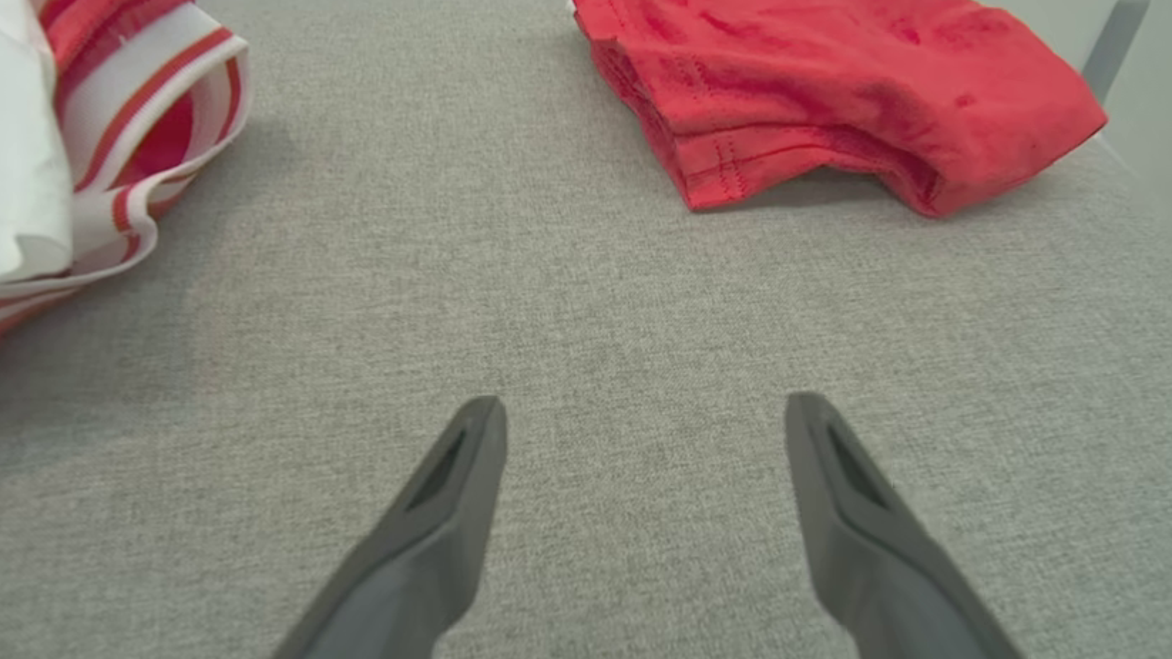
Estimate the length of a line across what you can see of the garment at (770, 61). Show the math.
Actual size ≈ 18.0 cm
Opposite edges: (592, 56), (1075, 71)
Size in pixels = sqrt((1075 - 592)^2 + (71 - 56)^2) = 483 px
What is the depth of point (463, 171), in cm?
23.4
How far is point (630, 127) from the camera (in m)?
0.260
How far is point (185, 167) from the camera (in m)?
0.199
